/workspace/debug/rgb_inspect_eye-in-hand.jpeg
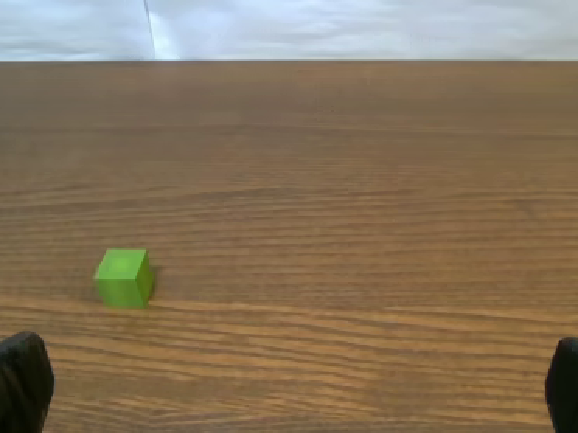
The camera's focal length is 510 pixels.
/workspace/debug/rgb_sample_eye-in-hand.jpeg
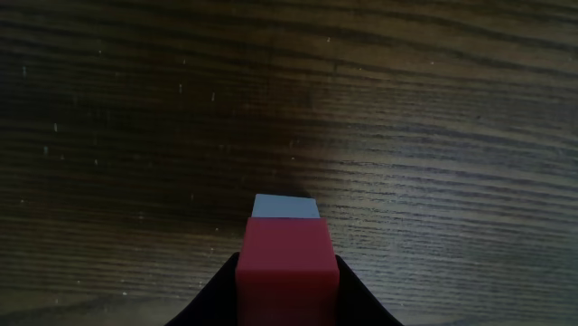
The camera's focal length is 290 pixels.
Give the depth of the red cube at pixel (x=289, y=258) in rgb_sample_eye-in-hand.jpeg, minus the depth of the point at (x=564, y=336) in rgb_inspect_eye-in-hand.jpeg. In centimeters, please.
-22
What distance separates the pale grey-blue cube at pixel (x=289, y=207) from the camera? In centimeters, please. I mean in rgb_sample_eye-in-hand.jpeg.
12
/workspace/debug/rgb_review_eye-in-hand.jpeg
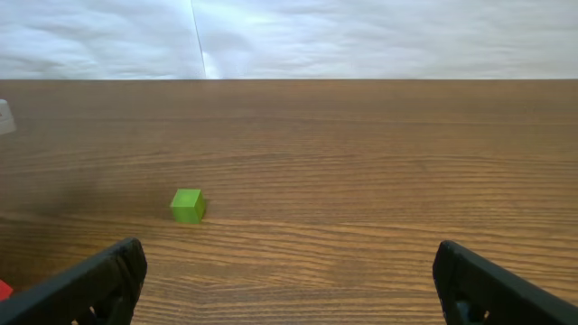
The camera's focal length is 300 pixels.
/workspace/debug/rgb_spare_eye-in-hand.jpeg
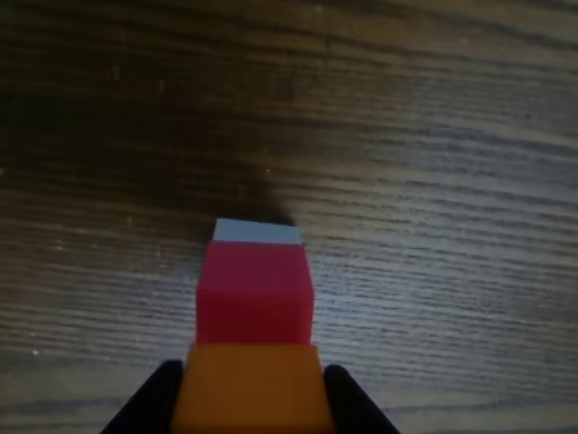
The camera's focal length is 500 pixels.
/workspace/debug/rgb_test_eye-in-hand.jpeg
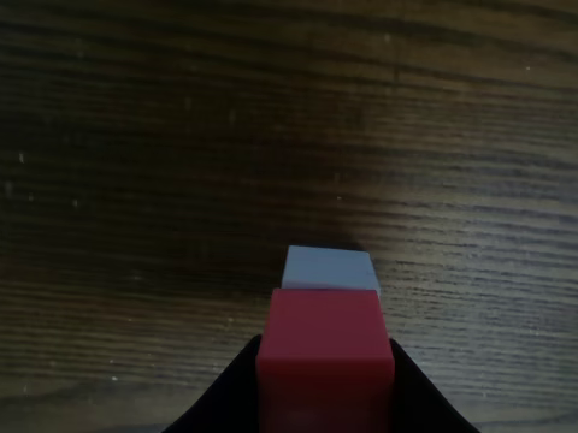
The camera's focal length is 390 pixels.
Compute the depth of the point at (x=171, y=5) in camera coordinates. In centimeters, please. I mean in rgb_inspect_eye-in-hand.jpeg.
60
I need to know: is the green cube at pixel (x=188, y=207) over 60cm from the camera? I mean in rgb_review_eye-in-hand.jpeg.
no
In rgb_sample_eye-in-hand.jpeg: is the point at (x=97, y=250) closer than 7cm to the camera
no
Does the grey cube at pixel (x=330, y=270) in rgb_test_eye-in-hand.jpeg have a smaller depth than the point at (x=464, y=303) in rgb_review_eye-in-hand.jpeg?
no
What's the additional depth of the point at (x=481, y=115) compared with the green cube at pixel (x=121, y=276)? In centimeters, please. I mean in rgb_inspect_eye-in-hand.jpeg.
19
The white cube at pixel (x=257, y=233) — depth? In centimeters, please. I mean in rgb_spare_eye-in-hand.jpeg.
15
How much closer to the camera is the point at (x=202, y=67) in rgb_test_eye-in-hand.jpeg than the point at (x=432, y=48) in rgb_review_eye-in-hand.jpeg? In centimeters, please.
46
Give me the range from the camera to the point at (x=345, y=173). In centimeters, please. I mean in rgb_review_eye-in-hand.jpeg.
38
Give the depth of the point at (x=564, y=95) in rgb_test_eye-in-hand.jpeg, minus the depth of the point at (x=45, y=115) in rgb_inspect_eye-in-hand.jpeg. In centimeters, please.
-43
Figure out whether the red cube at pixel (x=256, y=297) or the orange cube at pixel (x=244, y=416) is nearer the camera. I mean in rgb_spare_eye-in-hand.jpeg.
orange cube
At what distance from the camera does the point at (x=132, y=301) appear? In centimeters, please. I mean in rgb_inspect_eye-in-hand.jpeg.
33
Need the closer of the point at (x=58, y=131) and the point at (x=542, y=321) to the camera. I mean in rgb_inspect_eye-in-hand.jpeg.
point at (x=542, y=321)
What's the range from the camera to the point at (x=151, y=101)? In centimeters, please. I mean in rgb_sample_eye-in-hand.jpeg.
12
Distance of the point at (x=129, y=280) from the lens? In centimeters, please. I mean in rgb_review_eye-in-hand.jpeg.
9
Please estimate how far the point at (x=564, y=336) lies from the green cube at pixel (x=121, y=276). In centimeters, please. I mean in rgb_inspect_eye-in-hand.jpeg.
27
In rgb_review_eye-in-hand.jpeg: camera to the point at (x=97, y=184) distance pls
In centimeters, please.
38
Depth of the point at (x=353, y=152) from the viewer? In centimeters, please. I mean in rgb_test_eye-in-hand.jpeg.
12
